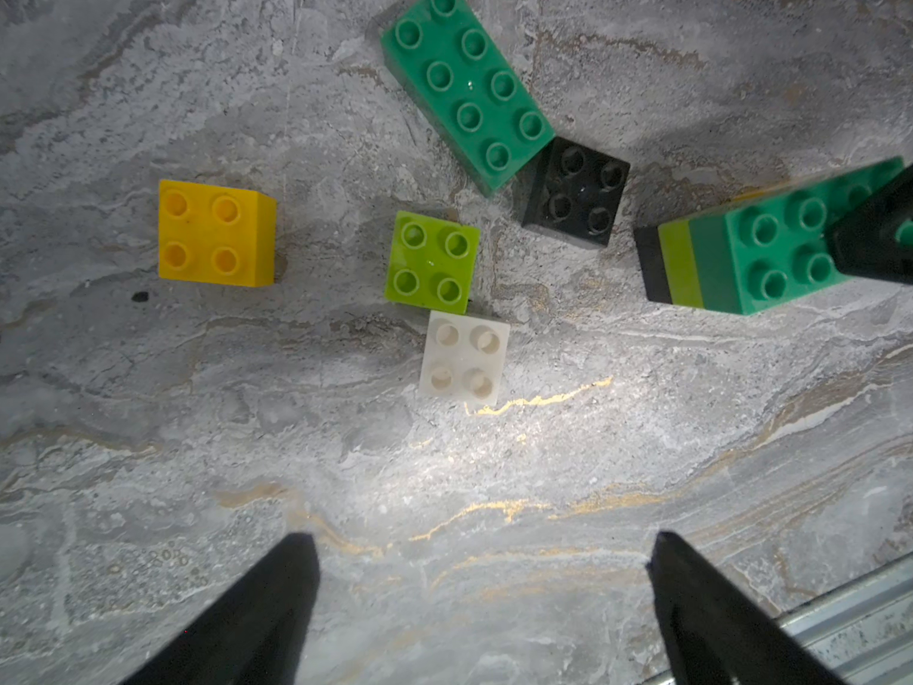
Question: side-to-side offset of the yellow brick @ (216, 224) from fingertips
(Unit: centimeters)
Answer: left 9.3 cm

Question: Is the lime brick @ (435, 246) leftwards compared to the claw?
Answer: yes

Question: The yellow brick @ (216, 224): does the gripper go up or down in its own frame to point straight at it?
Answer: up

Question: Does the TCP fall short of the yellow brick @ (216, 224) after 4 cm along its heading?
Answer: yes

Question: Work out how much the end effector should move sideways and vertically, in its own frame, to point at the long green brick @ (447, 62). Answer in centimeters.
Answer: left 1.3 cm / up 10.4 cm

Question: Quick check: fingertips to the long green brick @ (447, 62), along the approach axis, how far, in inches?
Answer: about 4.2 in

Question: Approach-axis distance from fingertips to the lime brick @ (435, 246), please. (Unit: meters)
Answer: about 0.086 m

